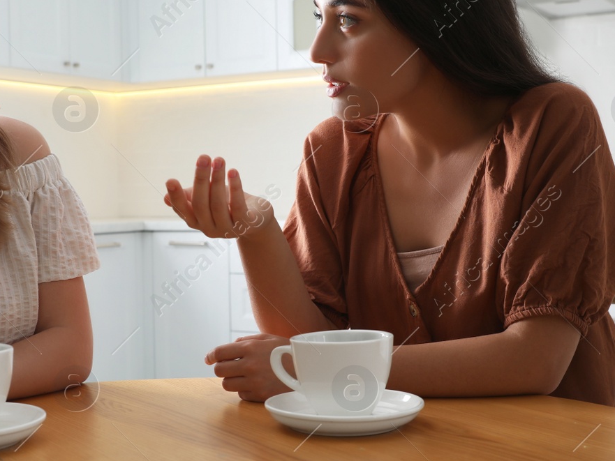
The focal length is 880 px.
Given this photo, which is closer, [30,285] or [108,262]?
[30,285]

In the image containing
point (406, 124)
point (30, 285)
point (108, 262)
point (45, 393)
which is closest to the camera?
point (45, 393)

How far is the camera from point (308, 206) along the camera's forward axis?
4.80 ft

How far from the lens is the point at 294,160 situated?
4.23m

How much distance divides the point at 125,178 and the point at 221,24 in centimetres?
104

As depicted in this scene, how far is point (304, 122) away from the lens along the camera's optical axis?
419 cm

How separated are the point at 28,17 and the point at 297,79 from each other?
125 centimetres

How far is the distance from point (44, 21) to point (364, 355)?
3.32 metres

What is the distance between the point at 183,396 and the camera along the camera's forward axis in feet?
3.19

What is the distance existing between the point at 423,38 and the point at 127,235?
266cm

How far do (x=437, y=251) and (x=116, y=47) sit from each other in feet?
10.6

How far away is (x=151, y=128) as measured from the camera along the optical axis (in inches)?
178

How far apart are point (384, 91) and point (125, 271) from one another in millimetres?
2609

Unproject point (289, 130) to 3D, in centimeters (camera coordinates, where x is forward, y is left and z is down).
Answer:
(422, 9, -48)

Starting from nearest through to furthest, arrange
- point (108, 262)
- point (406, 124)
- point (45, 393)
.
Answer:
point (45, 393) < point (406, 124) < point (108, 262)

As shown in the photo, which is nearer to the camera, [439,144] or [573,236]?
[573,236]

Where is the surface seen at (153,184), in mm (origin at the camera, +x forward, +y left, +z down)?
(4522, 798, -240)

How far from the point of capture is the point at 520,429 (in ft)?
2.75

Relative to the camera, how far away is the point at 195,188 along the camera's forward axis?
106 centimetres

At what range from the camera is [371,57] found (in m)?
1.32

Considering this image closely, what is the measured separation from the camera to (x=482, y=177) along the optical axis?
4.29ft

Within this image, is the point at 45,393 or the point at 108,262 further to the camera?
the point at 108,262

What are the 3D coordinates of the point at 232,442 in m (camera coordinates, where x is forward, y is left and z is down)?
(0.78, 0.07, 0.19)
